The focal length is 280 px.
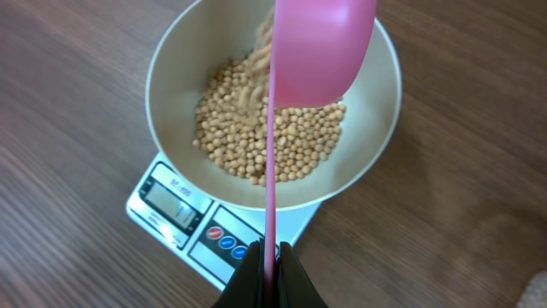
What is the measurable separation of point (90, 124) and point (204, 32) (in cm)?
17.9

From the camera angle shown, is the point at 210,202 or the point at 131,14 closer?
the point at 210,202

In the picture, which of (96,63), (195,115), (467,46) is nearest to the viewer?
(195,115)

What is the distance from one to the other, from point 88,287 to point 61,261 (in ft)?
0.132

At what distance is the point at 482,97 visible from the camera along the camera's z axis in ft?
0.886

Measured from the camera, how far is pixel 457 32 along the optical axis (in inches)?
11.29

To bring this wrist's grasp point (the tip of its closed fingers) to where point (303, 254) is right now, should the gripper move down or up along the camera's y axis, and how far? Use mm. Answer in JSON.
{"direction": "down", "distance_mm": 58}

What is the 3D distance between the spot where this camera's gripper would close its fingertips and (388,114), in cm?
12.6

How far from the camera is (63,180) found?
0.950 ft

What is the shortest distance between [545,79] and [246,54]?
29.1cm

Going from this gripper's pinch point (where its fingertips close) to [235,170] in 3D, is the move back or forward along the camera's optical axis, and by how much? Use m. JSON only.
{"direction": "forward", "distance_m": 0.131}

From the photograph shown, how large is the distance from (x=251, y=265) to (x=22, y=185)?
1.115ft

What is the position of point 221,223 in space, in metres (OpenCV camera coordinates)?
(-0.043, 0.062, 0.246)

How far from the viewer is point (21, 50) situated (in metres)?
0.330

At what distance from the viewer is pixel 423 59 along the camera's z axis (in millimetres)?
284

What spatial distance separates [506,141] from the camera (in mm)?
259

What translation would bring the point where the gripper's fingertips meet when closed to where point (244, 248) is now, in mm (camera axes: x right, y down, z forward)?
(-23, 48, 146)

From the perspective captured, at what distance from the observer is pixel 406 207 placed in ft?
0.836

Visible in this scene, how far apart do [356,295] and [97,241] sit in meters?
0.253

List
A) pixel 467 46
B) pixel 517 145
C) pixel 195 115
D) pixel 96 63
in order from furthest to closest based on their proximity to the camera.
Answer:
pixel 96 63 → pixel 467 46 → pixel 517 145 → pixel 195 115

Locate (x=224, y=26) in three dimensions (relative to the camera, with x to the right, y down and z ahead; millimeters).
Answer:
(-38, -103, 225)

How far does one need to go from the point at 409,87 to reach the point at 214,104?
19.4cm

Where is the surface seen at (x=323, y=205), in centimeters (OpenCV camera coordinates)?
(5.0, 4.9, 26.1)

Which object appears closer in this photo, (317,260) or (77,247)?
(317,260)

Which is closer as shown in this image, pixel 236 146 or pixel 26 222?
pixel 236 146

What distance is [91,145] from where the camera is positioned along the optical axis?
295 mm

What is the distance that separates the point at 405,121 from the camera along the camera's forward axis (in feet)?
0.891
